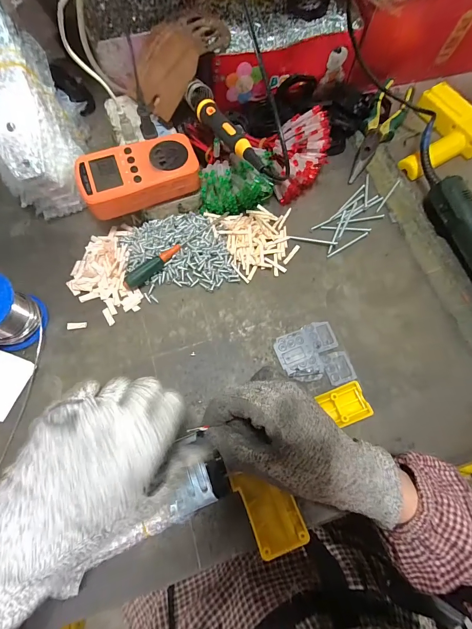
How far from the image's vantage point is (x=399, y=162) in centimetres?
42.4

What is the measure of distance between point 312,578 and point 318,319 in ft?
1.003

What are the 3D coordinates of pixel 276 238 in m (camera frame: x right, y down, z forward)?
(0.049, -0.094, 0.375)

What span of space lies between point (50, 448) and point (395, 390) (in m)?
0.314

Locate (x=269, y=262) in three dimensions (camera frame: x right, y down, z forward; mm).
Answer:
(40, -62, 366)

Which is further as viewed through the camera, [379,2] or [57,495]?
[379,2]

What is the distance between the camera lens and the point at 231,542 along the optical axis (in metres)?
0.274

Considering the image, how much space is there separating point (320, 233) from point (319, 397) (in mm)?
203

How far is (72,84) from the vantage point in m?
0.422

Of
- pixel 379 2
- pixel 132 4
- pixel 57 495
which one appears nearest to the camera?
pixel 57 495

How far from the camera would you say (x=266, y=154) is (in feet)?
1.167

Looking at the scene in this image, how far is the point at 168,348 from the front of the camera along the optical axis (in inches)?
13.12

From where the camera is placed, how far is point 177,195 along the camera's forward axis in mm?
350

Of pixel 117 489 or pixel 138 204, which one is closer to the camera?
pixel 117 489

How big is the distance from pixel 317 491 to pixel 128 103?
492 millimetres

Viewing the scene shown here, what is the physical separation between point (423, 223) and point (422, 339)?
0.159 meters

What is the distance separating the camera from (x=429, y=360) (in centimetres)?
33.1

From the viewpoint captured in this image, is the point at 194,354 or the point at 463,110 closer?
the point at 194,354

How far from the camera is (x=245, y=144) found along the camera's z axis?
0.302m

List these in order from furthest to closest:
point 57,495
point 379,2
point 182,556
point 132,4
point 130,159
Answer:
point 132,4 → point 379,2 → point 130,159 → point 182,556 → point 57,495

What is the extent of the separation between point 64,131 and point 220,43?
215 mm

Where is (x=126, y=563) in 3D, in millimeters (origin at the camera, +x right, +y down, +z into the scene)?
(-97, 220, 270)

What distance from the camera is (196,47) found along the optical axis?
0.352 meters
